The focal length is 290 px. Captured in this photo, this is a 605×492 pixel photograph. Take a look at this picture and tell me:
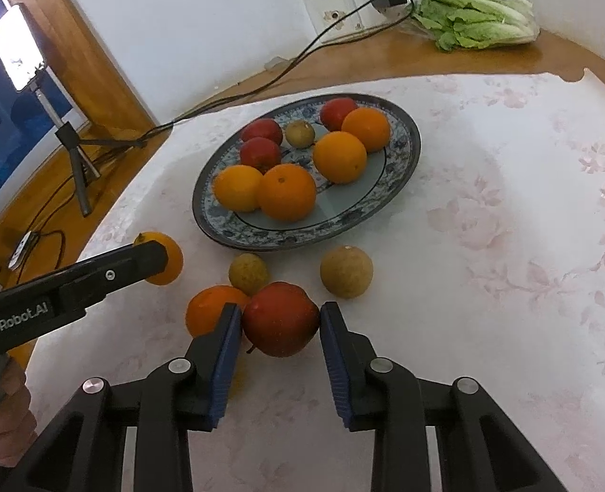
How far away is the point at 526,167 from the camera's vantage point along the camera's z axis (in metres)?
0.15

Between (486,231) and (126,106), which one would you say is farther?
(126,106)

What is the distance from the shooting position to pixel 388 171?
0.18 meters

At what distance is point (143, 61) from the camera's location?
359mm

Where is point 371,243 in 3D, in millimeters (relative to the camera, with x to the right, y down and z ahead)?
(39, -1, 161)

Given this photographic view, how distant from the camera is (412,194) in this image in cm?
17.1

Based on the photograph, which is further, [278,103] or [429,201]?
[278,103]

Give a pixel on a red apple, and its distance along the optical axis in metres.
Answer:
(280, 318), 0.108 metres

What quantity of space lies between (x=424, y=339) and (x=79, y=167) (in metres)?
0.49

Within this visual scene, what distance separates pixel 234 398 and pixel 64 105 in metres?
0.66

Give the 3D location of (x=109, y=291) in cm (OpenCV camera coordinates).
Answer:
(-9.0, 2.2, 11.5)

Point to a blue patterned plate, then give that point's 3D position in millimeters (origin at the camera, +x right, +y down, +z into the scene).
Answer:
[405, 164], at (64, -50, 169)

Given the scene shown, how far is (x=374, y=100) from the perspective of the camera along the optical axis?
0.22 metres

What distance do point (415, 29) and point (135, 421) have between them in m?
0.48

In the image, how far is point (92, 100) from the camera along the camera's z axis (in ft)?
1.16

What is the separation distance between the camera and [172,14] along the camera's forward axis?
320mm

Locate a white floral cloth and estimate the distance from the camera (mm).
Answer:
(495,297), 118 mm

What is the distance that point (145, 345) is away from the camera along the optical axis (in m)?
0.17

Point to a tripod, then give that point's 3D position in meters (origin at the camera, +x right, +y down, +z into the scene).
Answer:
(65, 130), at (-0.370, -0.180, 0.321)

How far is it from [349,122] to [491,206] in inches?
4.24

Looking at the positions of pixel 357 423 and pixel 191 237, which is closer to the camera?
pixel 357 423
